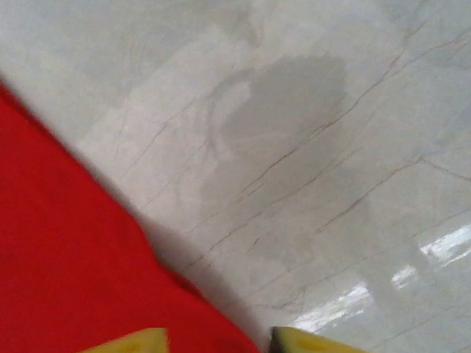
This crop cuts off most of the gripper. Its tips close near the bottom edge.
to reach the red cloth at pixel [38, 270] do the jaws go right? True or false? false
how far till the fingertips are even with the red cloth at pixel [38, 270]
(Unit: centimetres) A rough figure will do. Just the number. 5
